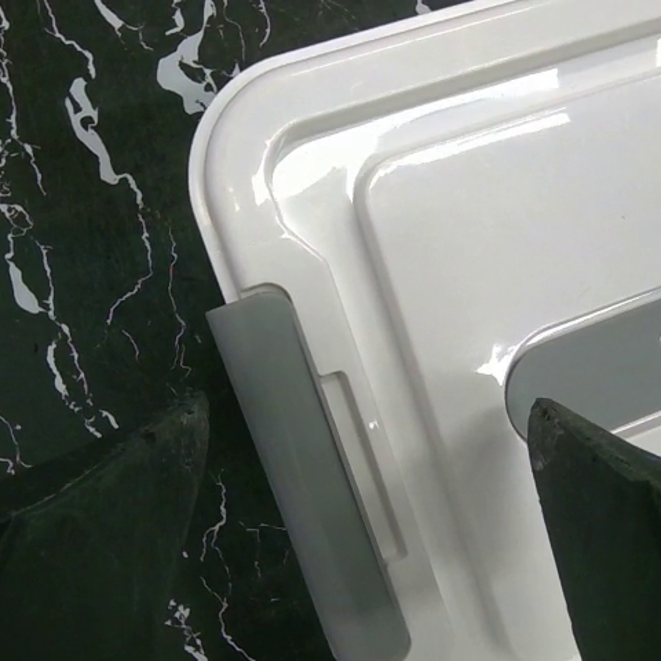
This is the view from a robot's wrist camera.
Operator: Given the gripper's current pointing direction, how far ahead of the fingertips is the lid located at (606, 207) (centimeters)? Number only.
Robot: 5.0
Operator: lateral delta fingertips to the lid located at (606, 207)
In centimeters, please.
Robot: 6.6 to the right
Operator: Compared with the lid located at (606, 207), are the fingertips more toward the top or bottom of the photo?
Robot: bottom
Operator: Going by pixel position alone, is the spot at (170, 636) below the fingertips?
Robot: yes
